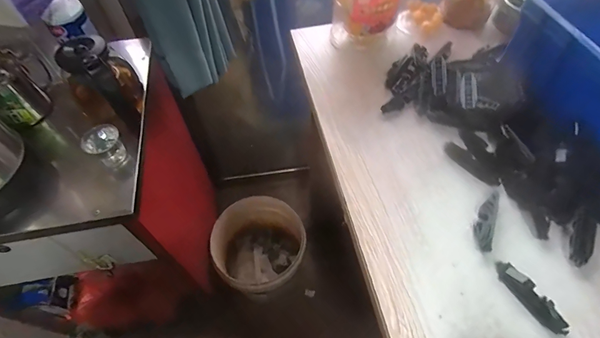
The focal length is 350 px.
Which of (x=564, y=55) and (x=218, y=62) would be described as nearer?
(x=564, y=55)

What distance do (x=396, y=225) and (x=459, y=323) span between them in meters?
0.121

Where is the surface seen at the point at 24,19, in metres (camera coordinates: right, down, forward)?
(-0.409, -0.222, 0.516)

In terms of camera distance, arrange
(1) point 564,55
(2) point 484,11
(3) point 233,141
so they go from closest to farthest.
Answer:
(1) point 564,55
(2) point 484,11
(3) point 233,141

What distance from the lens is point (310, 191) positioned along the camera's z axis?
130.6 centimetres

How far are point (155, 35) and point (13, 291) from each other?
63.9 centimetres

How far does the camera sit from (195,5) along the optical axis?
61.1cm

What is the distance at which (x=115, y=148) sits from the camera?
0.539 metres

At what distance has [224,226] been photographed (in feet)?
3.412

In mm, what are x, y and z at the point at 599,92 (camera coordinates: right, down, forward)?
(344, -87, 399)

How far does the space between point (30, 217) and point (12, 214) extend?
0.023 m

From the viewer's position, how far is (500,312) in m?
0.362

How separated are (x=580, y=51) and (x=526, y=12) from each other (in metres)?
0.097

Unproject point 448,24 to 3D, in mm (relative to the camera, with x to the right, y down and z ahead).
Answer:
(260, -252, 608)

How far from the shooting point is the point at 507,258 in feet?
1.274

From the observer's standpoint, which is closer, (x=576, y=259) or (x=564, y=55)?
(x=576, y=259)

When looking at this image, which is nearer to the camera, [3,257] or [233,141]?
[3,257]

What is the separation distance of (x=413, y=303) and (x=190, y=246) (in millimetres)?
616

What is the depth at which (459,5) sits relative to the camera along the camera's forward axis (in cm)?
60.5

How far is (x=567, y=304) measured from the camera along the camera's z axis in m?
0.360

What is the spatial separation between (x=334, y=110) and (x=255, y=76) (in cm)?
81.0

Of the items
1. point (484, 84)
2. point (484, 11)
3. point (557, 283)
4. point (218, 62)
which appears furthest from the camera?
point (218, 62)

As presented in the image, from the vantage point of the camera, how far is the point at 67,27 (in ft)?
1.874
